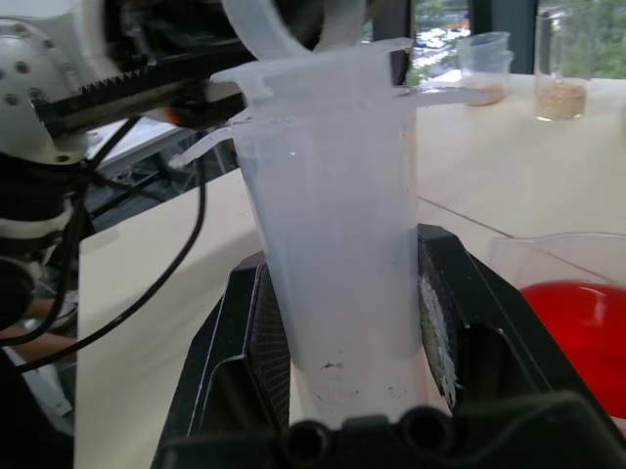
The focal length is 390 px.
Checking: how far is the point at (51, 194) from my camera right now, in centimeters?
I'd say 21.8 cm.
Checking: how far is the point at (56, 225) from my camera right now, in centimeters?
I'd say 23.7 cm.
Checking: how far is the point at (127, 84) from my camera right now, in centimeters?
I'd say 10.7 cm.
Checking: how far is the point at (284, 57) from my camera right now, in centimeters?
I'd say 7.0 cm.
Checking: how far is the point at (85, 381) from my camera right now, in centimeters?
I'd say 29.1 cm.
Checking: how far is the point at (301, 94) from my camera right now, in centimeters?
I'd say 6.6 cm.
